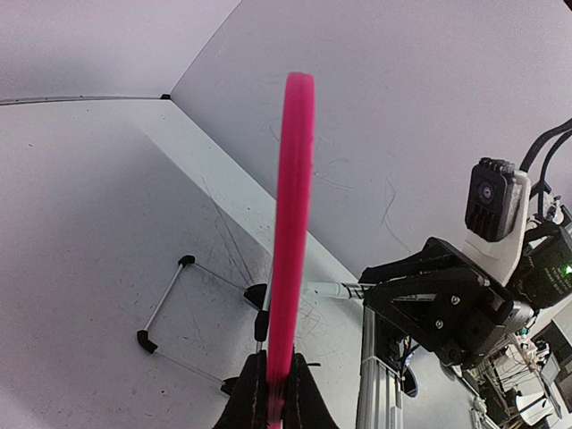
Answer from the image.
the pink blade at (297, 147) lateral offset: right: 3 millimeters
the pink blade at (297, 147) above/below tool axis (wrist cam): up: 73 millimeters
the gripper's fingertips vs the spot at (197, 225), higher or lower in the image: lower
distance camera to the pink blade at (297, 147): 59 millimeters
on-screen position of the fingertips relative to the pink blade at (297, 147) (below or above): below
